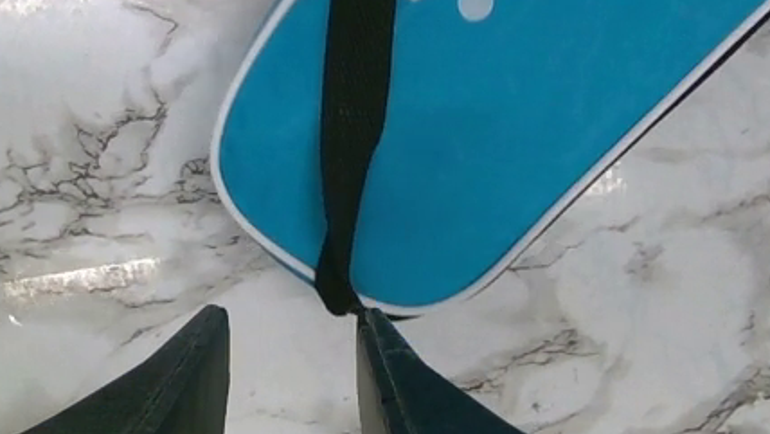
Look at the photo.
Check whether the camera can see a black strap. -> Yes
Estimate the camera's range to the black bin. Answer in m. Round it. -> I can't answer that: there isn't a black bin in the photo.
